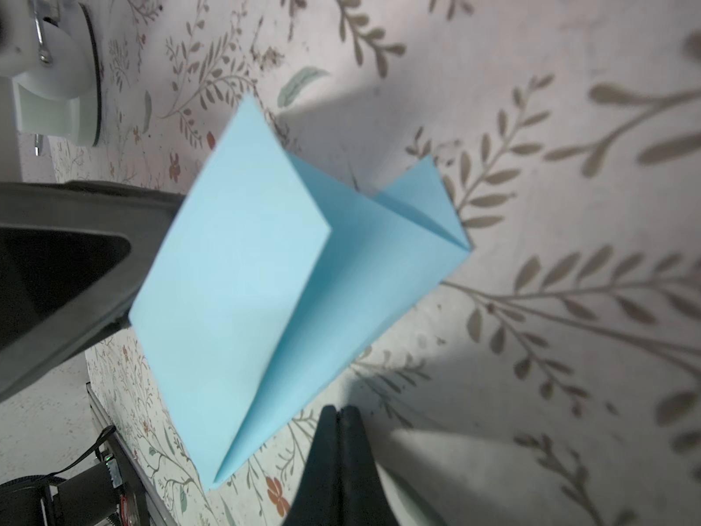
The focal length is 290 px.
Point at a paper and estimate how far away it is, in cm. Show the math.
Pixel: (235, 322)
Edges: (193, 187), (352, 360)
Size in pixels = √((352 − 193)² + (360 − 187)²) = 235 px
Real size ≈ 6.3 cm
Distance from the camera = focal length × real size / size in pixels = 290 × 6.3 / 235 = 7.8 cm
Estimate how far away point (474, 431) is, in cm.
7.0
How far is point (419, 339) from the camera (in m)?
0.076
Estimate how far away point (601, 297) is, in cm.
5.1
